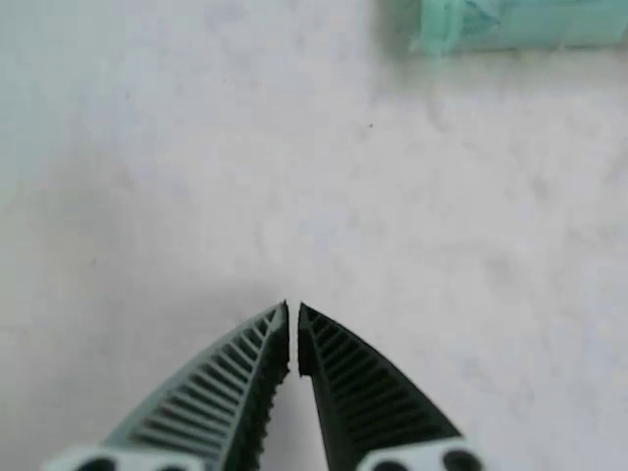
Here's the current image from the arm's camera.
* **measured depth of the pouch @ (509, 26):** 16.6 cm
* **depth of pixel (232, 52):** 18.9 cm
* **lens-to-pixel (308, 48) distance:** 18.4 cm
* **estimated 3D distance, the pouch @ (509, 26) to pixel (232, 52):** 11.0 cm
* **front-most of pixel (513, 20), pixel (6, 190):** Pixel (513, 20)
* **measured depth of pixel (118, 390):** 16.8 cm
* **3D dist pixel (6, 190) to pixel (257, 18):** 13.2 cm
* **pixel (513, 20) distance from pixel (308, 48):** 7.9 cm
